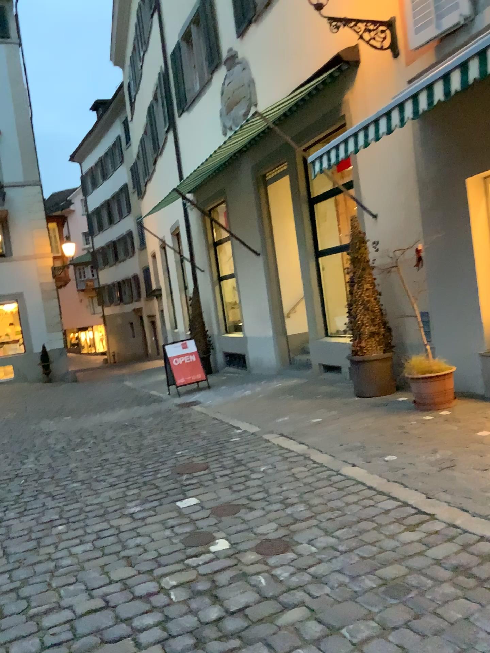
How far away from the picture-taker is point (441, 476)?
3564 mm

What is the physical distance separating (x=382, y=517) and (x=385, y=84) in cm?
329

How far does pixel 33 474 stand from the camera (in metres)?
4.88

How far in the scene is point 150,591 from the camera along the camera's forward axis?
261 centimetres

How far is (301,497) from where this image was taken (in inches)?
144

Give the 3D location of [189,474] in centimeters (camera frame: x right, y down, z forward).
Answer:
(-45, 128, 446)

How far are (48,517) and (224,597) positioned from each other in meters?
1.80

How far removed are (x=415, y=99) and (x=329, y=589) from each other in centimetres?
322

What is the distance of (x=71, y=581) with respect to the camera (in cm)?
281

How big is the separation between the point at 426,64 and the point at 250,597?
11.8ft

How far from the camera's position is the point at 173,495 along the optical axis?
157 inches

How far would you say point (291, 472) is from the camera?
4.23 meters

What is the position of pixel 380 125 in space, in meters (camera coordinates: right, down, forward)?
(1.08, -1.55, 4.31)

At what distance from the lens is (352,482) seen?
12.5 ft

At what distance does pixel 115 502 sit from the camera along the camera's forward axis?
3951 millimetres

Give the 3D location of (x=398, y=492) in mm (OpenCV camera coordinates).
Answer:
(988, 1108, 3469)
